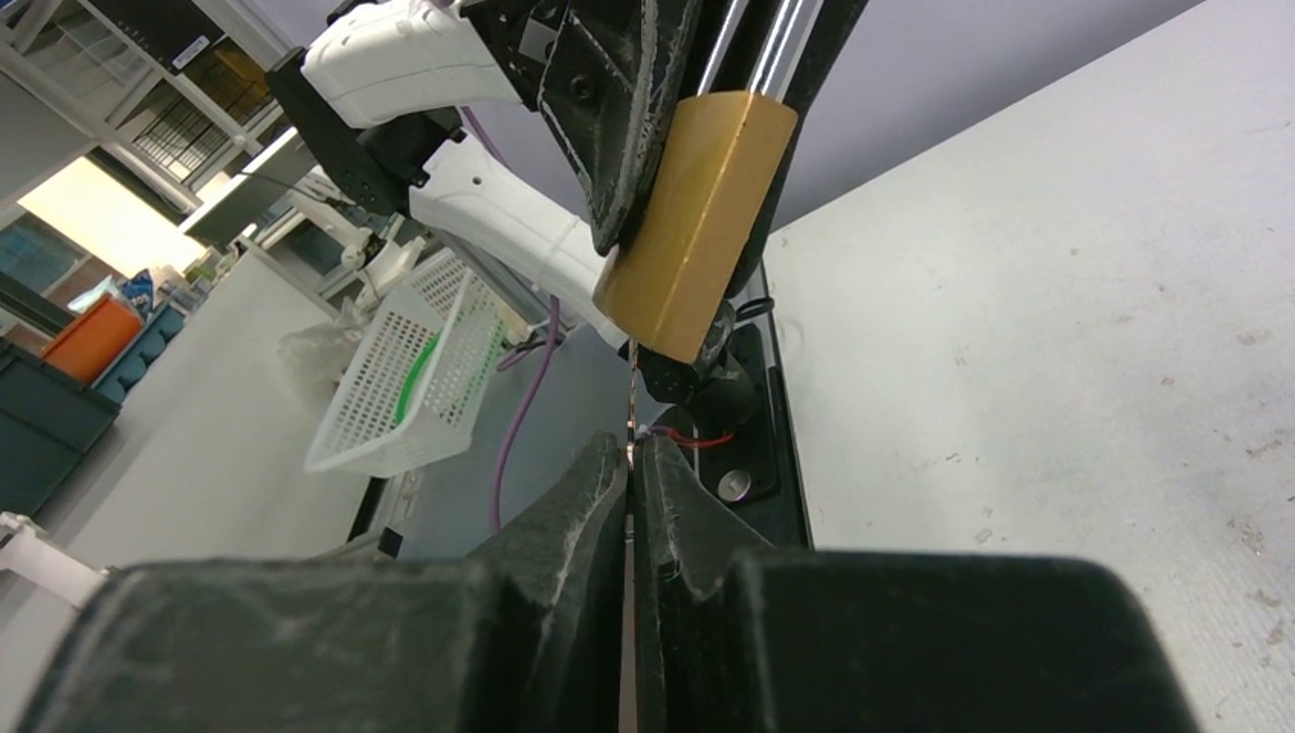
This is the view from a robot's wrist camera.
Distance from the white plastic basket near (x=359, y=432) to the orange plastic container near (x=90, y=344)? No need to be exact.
74 inches
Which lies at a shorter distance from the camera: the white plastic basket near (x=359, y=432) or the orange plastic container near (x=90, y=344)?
the white plastic basket
